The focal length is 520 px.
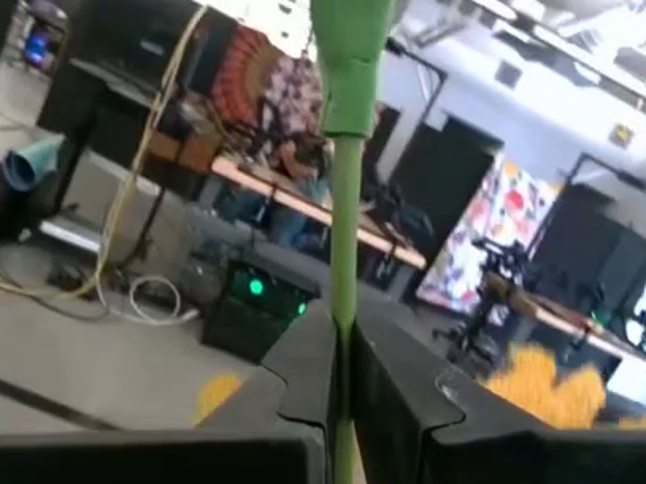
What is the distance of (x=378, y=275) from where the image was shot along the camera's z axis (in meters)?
2.759

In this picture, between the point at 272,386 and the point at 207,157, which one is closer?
the point at 272,386

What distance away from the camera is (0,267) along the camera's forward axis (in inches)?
91.33

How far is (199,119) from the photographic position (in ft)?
9.029

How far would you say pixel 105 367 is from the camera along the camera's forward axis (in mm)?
2009

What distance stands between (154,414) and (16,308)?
77.8 centimetres

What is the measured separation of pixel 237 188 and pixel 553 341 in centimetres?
201.9

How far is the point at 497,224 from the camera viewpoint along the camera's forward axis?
150.28 inches

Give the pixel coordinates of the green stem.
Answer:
(342,154)

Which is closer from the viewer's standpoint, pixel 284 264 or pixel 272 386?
pixel 272 386

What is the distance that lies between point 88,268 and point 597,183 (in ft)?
10.231

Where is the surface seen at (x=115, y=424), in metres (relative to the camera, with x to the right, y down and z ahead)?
(-0.723, 0.634, 1.741)

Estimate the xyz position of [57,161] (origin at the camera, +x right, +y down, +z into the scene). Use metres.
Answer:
(-1.392, -0.425, 2.607)

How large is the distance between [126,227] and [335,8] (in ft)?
10.282

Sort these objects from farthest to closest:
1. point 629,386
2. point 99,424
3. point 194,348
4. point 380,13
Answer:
point 629,386, point 194,348, point 99,424, point 380,13

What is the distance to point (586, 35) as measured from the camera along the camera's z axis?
3.182 metres

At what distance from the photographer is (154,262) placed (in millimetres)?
3012

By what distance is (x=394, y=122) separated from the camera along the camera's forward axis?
3.572m
